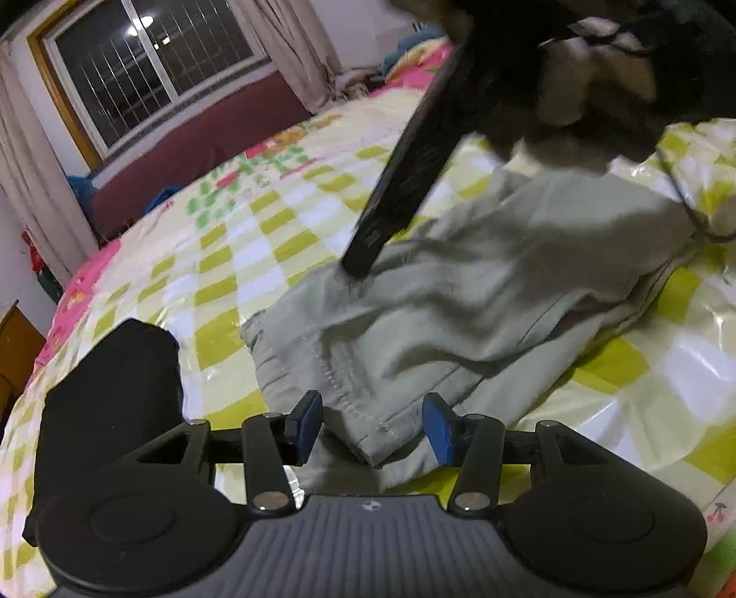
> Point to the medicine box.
This image doesn't seem to have a medicine box in it.
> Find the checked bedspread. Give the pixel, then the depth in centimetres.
<258, 258>, 40cm
